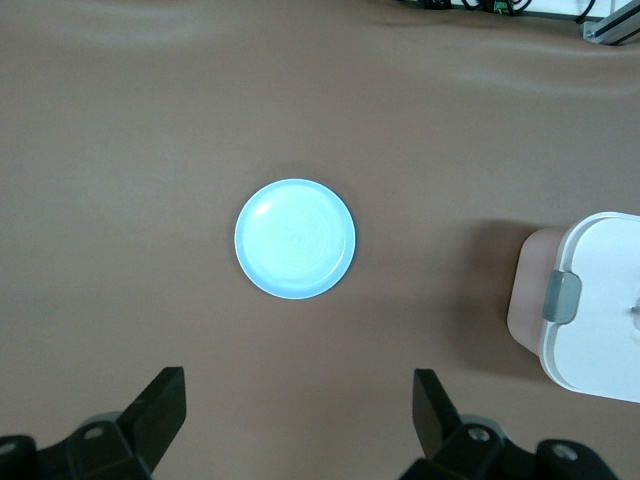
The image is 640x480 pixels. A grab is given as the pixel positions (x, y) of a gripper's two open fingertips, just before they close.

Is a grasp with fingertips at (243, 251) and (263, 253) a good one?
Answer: No

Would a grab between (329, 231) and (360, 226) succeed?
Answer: Yes

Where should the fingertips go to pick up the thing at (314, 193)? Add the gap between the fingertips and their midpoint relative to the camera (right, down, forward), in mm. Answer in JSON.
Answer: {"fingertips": [[331, 251], [356, 260]], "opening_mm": 43, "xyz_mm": [33, 19, 618]}

